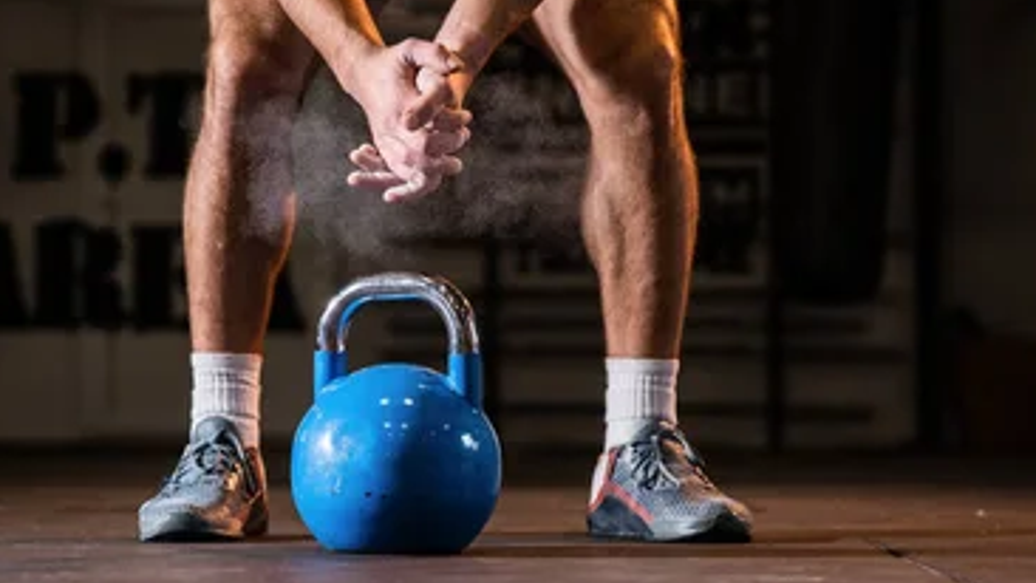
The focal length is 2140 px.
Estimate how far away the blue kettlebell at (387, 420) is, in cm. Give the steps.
Opposite edges: (396, 272), (396, 553)
Physical size: about 35.8 cm
Size in the image = 553 - 272 = 281 px
Distance from the camera = focal length * physical size / size in the image = 2140 * 35.8 / 281 = 272.6 cm
